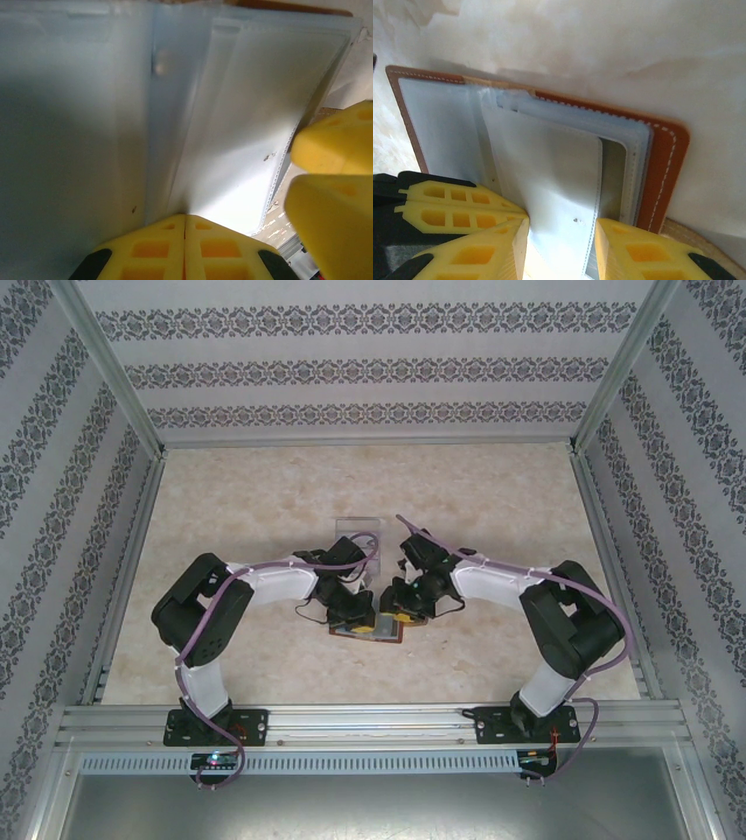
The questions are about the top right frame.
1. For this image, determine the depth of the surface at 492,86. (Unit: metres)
0.103 m
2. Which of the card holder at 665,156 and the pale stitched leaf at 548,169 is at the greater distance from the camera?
The pale stitched leaf
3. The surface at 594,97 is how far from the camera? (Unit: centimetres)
8.3 cm
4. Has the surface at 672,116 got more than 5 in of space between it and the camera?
No
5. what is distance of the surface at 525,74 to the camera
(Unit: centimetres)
9.5 cm
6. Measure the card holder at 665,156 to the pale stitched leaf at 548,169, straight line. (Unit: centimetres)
4.8 cm
